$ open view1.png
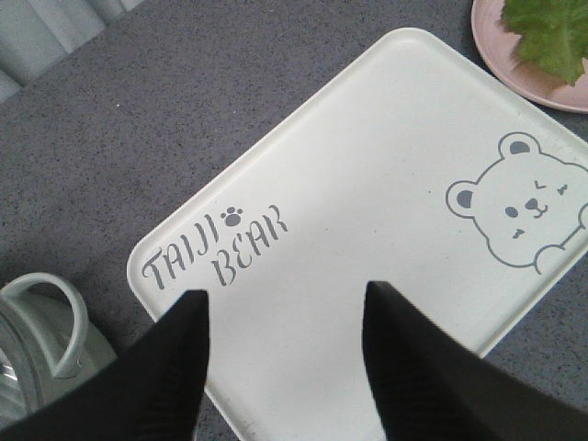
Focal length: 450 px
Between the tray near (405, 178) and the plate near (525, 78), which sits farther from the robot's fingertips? plate
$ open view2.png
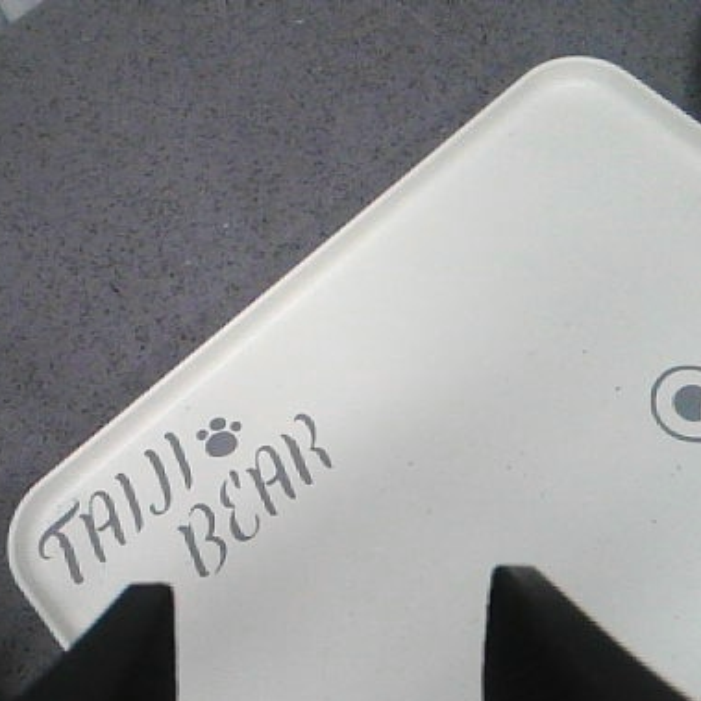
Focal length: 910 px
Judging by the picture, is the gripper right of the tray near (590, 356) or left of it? left
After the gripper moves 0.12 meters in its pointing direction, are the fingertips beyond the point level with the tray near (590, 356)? No.
